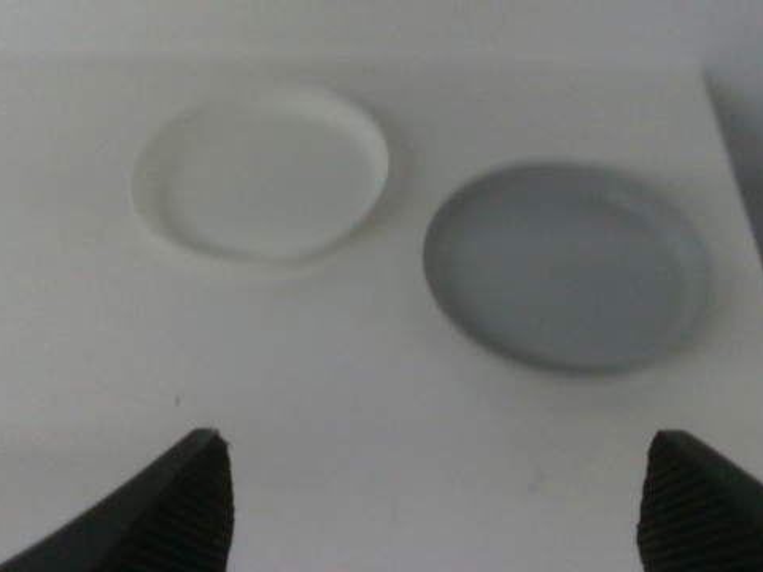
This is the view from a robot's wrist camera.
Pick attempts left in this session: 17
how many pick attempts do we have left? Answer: There are 17 pick attempts left.
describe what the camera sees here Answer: A blurry view of two shallow dishes, one white and one grey, on a white surface, with dark gripper fingers at the bottom corners.
Could you work out the distance between the grey bowl at pixel 568,261 and the white bowl at pixel 261,172, in cm? Answer: 24.3 cm
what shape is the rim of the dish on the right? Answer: It's round, and looks oval from this angle.
width of the grey bowl at pixel 568,261, in cm? Answer: 18.8 cm
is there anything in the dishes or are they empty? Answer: Both dishes look empty.
